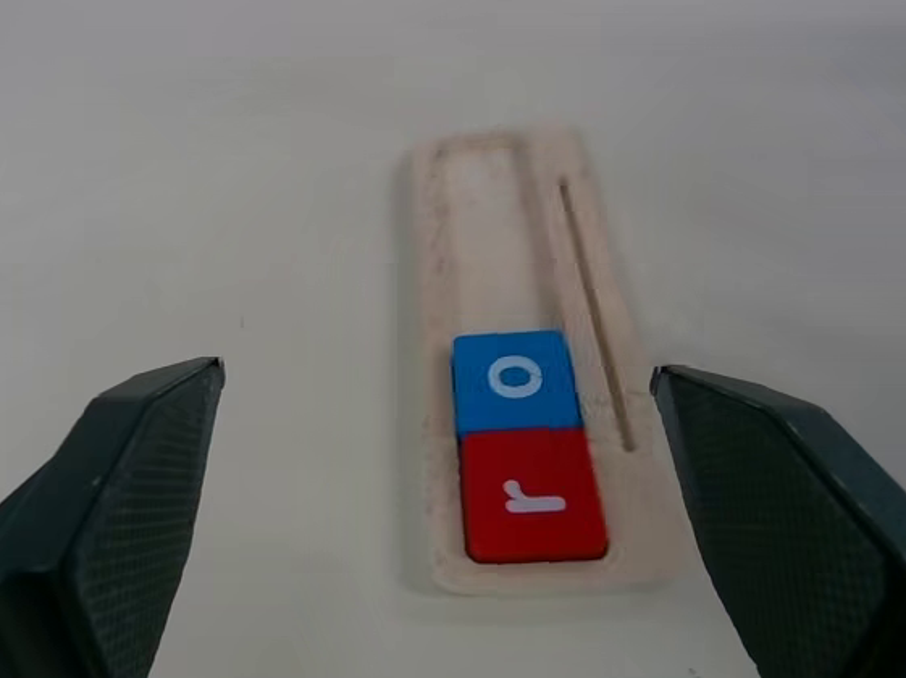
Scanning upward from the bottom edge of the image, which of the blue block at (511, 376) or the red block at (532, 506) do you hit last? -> the blue block
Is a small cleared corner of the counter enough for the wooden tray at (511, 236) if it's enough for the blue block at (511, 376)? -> no
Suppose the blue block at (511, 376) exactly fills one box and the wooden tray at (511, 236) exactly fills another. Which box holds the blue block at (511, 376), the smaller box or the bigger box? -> the smaller box
